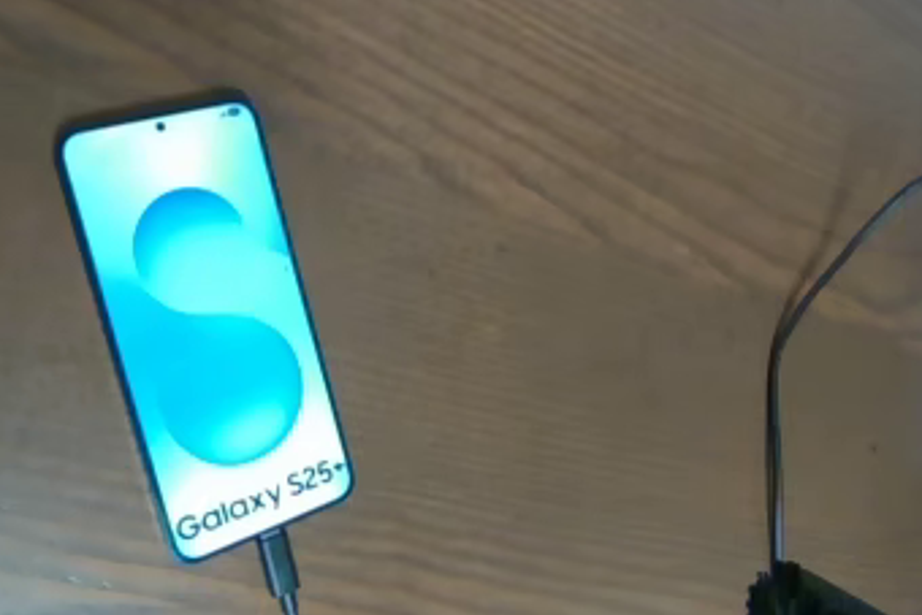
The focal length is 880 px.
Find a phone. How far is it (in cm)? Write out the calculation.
Location: (164, 161)
Endpoints: (148, 106), (266, 528)
Apparent span = sqrt((266 - 148)^2 + (528 - 106)^2) = 438 px
Actual span: about 15.7 cm
Depth = focal length * actual span / apparent span = 880 * 15.7 / 438 = 31.5 cm
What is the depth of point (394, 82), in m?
0.365
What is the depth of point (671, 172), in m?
0.439
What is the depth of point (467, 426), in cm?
37.6
